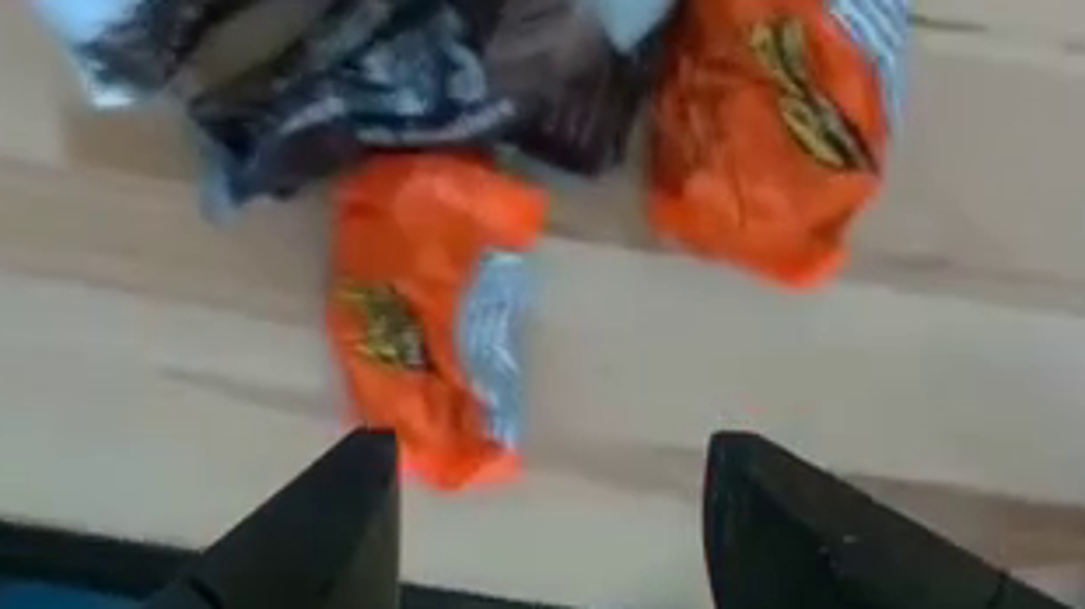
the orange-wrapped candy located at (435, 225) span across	3 cm
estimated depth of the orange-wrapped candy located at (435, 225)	18 cm
